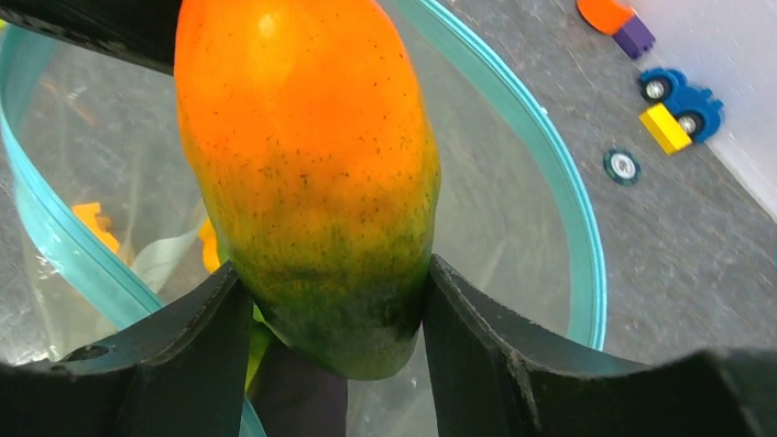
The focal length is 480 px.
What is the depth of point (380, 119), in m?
0.09
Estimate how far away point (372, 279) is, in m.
0.10
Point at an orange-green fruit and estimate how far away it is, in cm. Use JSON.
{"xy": [306, 130], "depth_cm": 8.1}
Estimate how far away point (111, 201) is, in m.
0.36
